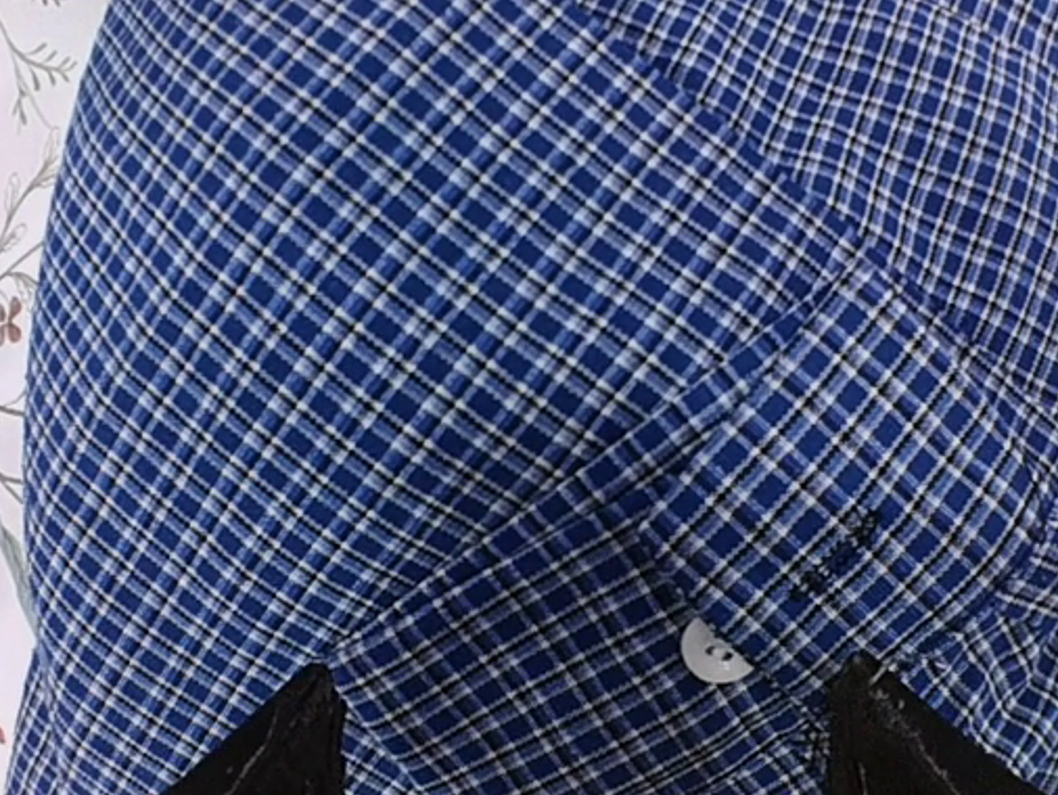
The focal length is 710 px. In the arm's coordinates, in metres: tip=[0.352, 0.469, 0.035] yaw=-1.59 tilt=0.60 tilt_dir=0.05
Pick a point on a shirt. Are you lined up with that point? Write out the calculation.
Shirt: pixel (594, 243)
Where the gripper would land if lowered vertically: (588, 686)
Error right in the image ≈ 0.003 m
Error up in the image ≈ 0.066 m
Image right, in the arm's axes = (cos(yaw), sin(yaw)) = (cos(-1.59), sin(-1.59)) = (-0.019, -1.000)
Image up, in the arm's axes = (-sin(yaw), cos(yaw)) = (1.000, -0.019)
Move = error right × image right + error up × image up = 0.003 × (-0.019, -1.000) + 0.066 × (1.000, -0.019) = (0.066, -0.004) m
Goal = tip + move = (0.352, 0.469) + (0.066, -0.004) = (0.418, 0.465) m
Length of the move = √(0.066² + (-0.004)²) = 0.066 m
Lined up (within 0.02 m)? 0.066 ≥ 0.02, so no
